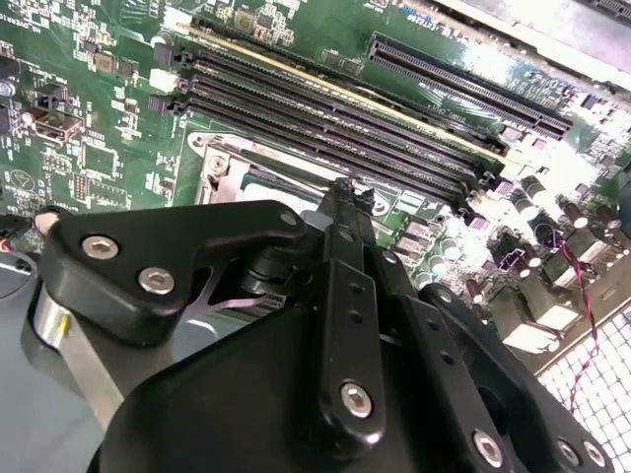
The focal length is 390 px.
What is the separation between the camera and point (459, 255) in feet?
0.702

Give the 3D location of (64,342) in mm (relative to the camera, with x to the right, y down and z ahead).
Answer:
(-47, 20, 73)

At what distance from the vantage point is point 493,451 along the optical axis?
0.063 m

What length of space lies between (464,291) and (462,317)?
129 mm

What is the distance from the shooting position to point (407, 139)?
6.77 inches

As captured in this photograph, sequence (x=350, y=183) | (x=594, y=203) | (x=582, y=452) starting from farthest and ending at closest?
(x=594, y=203) > (x=350, y=183) > (x=582, y=452)

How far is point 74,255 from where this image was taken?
6.8cm

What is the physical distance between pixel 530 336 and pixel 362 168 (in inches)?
5.03

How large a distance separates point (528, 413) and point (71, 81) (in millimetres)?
207

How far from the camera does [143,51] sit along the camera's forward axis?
0.162m

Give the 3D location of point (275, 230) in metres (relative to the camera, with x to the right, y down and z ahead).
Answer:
(-0.010, -0.001, 0.104)

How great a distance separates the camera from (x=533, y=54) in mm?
91

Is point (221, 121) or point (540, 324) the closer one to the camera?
point (221, 121)

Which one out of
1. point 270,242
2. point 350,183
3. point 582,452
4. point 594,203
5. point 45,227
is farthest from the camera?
point 45,227

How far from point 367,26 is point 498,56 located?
5.4 cm

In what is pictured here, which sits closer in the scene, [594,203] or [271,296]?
[271,296]

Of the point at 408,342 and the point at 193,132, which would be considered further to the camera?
the point at 193,132

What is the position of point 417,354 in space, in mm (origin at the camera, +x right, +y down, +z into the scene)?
(22, 25, 82)

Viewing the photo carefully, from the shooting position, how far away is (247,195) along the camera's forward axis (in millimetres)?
192

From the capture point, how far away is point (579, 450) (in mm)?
77

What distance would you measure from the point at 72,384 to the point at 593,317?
199mm

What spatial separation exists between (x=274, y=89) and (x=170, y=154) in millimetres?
64

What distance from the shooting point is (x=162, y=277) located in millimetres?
73
